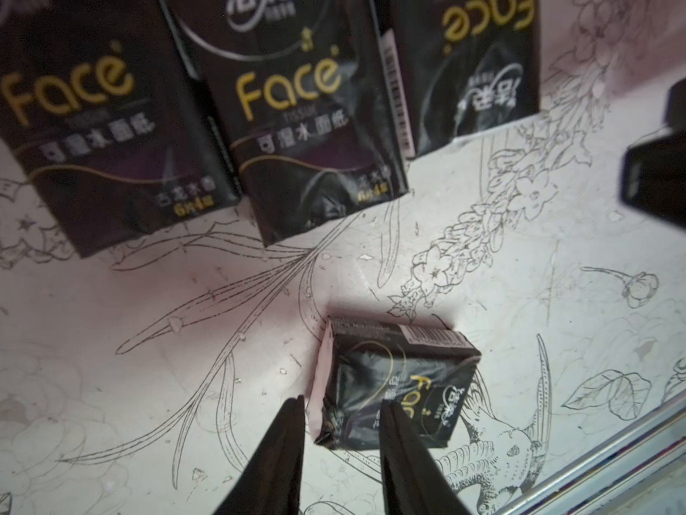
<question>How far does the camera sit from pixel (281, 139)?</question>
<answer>0.075 metres.</answer>
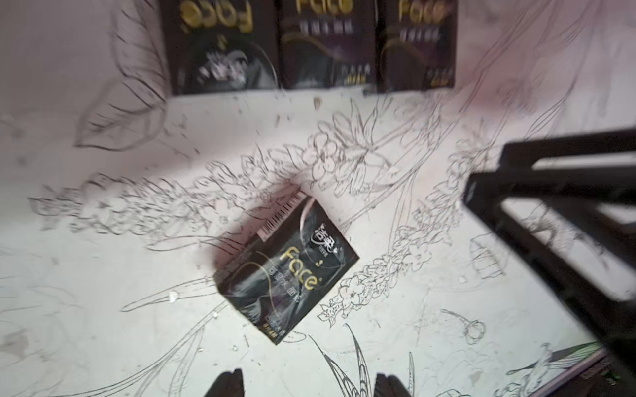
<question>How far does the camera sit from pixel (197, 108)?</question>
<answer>0.154 metres.</answer>
